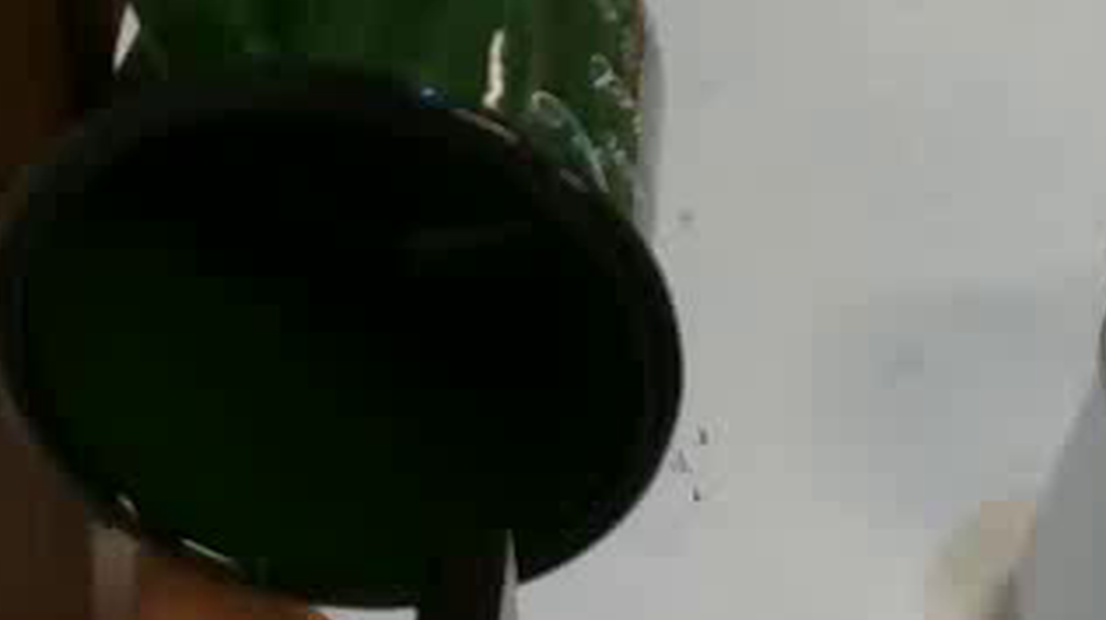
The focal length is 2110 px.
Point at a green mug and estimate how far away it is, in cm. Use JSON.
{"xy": [334, 310], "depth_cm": 31.1}
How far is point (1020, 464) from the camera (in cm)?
56.7
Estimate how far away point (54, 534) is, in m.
0.348
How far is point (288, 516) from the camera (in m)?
0.291
